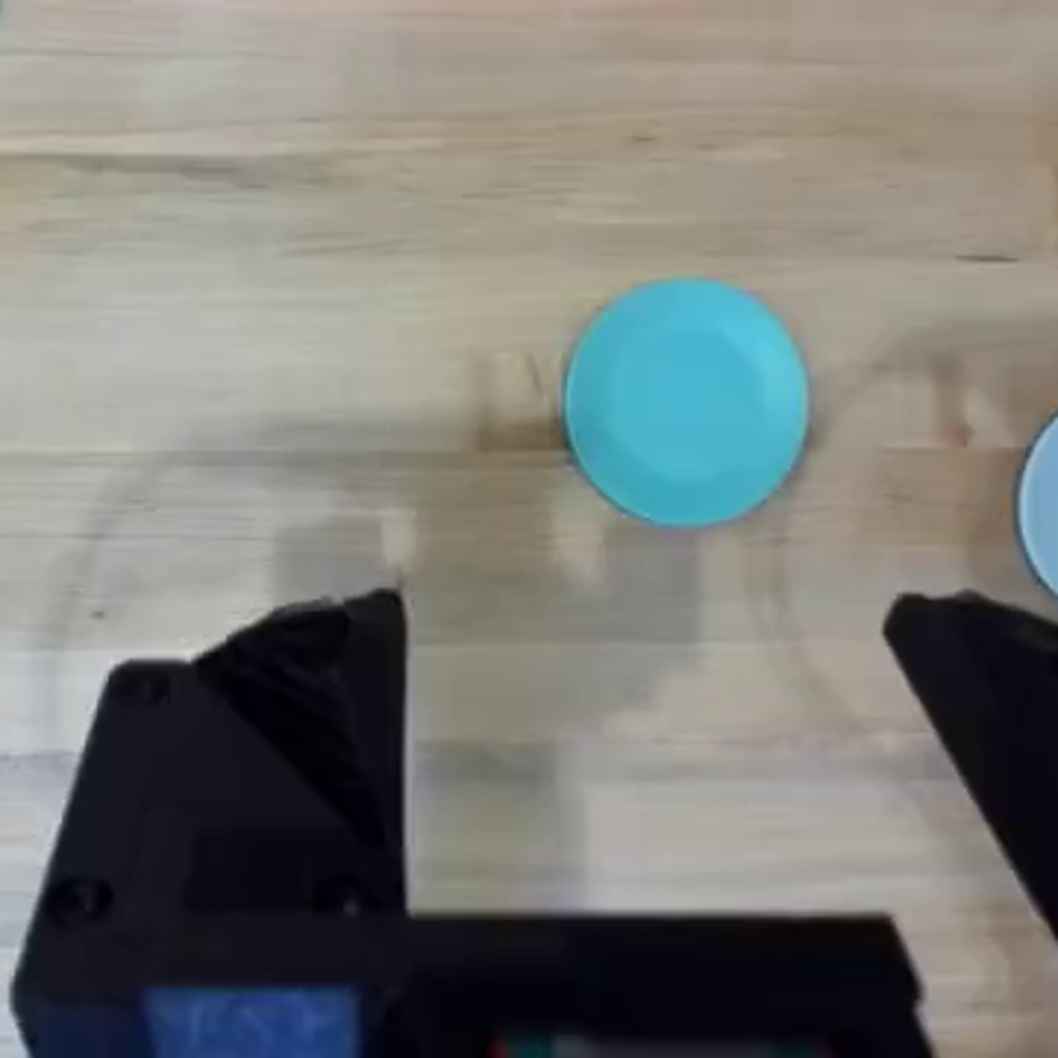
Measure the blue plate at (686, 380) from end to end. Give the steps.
Physical span: about 11.4 cm
Edges: (686, 280), (686, 524)
Apparent span = 524 - 280 = 244 px
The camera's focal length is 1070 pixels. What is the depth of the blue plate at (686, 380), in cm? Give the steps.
Distance = focal length * physical span / apparent span = 1070 * 11.4 / 244 = 50.0 cm
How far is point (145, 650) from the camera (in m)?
0.500
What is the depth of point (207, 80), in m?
0.497
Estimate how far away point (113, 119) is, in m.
0.496
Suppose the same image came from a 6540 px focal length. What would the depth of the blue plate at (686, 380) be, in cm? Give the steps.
Distance = focal length * physical span / apparent span = 6540 * 11.4 / 244 = 305.6 cm
